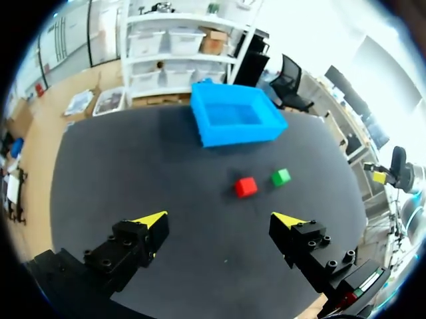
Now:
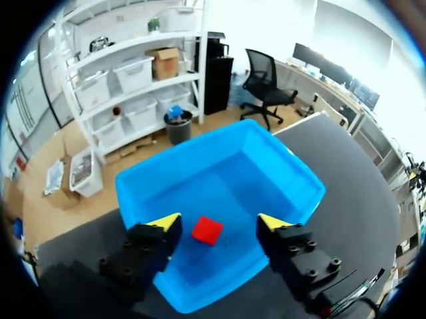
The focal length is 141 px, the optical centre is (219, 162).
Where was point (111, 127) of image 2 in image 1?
[149, 76]
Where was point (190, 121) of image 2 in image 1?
hidden
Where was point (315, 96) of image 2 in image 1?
[327, 113]
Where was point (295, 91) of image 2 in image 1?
[312, 102]
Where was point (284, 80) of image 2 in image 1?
[309, 93]
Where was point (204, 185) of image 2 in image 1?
[227, 110]
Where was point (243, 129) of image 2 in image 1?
[253, 93]
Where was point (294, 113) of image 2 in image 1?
hidden
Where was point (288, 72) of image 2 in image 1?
[315, 88]
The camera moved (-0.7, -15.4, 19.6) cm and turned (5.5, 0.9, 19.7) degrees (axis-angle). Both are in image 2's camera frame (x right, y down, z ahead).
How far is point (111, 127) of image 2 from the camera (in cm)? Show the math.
In image 1: (149, 76)
Lens distortion: too large to triangulate
Depth by eye ≈ 87.6 cm
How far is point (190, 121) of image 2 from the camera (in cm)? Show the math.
In image 1: hidden, so can't triangulate
Depth by eye ≈ 112.8 cm
